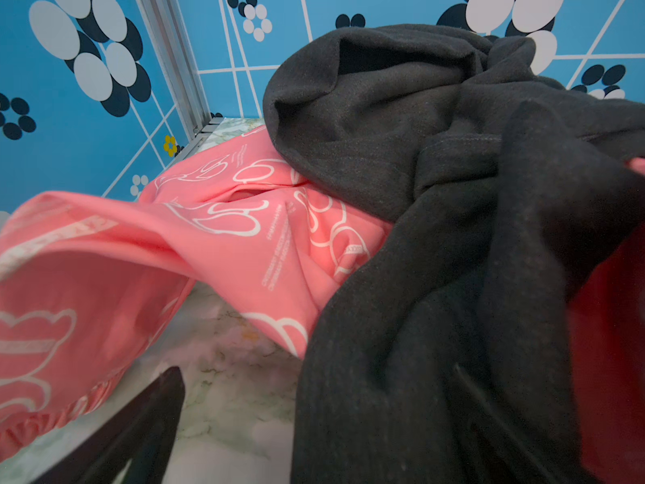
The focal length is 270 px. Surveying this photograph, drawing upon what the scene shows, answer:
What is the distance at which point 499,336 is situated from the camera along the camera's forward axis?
0.277 ft

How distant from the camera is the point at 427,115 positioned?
179 millimetres

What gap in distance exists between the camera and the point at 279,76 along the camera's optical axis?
17.6cm

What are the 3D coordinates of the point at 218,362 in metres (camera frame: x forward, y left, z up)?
(0.185, 0.070, -0.075)

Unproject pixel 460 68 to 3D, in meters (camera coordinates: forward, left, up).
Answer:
(0.195, -0.100, 0.119)

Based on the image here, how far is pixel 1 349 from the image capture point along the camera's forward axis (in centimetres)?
8.2

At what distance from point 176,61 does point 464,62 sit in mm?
420

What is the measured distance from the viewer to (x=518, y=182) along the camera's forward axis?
0.083 metres

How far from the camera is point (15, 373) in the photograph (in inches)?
3.51

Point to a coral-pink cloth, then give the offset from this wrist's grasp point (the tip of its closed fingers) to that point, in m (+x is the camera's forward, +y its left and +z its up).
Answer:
[78, 259], offset (-0.008, 0.078, 0.040)

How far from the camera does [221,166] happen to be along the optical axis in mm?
197

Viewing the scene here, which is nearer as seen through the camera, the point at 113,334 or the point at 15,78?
the point at 113,334

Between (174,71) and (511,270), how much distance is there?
0.514 metres

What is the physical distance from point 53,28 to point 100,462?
1.262ft

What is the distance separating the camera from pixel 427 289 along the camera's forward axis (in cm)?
11.9

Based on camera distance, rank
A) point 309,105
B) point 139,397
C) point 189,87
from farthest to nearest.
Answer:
point 189,87 → point 309,105 → point 139,397

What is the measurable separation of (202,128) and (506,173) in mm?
499

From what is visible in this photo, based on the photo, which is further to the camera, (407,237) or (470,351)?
(407,237)

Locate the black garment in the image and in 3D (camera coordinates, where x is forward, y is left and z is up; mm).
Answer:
(433, 210), at (135, -54, 15)
